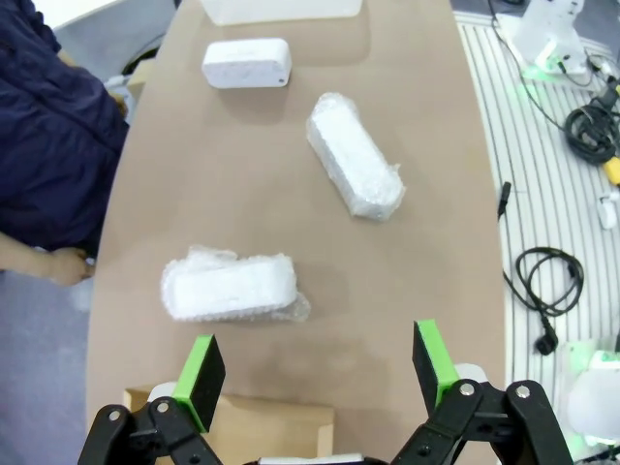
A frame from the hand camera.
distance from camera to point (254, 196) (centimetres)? 49.0 centimetres or so.
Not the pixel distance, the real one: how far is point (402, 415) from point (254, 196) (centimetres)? I get 35.3 centimetres.
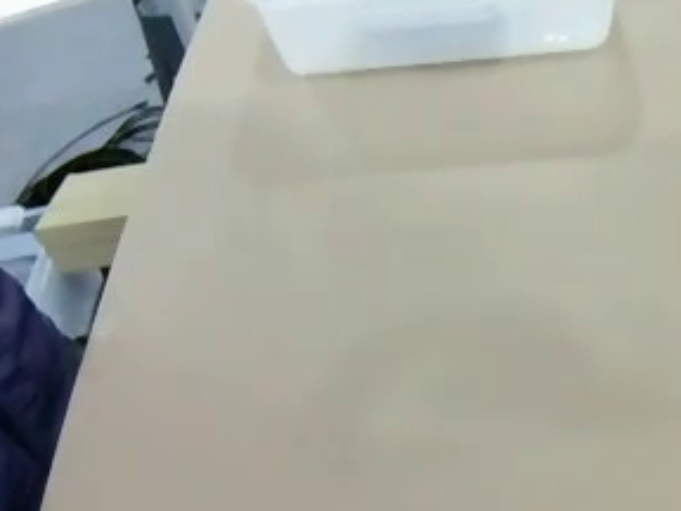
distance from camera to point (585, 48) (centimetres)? 72.1 centimetres or so.
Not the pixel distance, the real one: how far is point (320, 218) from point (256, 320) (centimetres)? I get 10.0 centimetres.
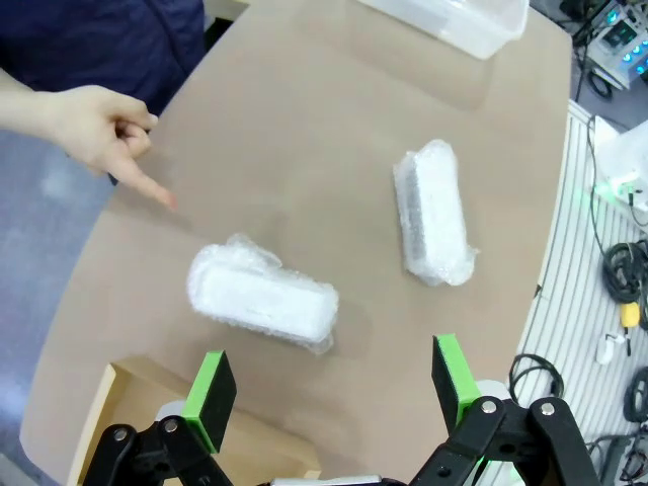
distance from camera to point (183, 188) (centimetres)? 44.9 centimetres or so.
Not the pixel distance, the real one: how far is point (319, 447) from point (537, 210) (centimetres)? I get 46.6 centimetres.
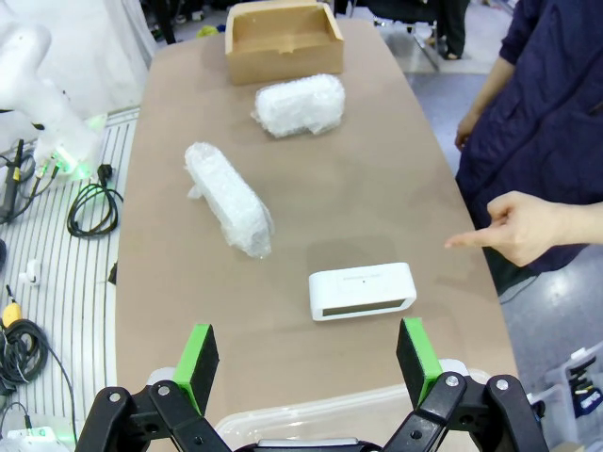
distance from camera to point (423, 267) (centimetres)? 50.1 centimetres or so.
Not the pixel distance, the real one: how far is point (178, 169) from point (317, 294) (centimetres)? I get 36.2 centimetres.
